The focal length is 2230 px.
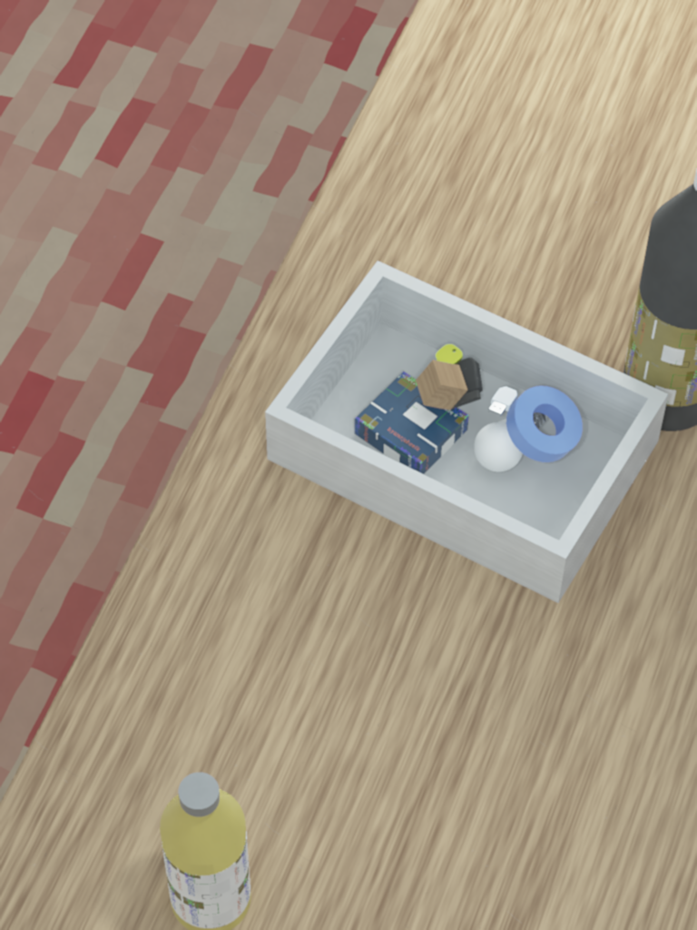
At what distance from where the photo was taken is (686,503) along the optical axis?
202.1cm

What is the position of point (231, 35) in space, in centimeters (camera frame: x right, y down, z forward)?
(-18.9, -69.6, 362.4)

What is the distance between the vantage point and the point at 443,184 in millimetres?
2231

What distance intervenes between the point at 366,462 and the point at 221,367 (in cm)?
131.8

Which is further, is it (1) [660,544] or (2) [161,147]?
(2) [161,147]

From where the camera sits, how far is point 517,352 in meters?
2.05

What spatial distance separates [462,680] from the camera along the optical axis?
1.92m

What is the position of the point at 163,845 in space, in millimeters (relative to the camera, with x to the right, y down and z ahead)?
(-140, 287, 1687)

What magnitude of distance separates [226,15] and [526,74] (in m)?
1.43

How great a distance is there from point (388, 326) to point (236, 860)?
0.62 m

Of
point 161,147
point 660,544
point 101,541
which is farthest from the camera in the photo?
point 161,147

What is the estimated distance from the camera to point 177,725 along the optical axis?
1.89 meters

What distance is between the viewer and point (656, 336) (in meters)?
1.96

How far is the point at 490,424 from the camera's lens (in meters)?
2.02

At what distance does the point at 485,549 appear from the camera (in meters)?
1.96

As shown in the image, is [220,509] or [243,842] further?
[220,509]

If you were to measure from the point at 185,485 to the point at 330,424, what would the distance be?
0.483ft
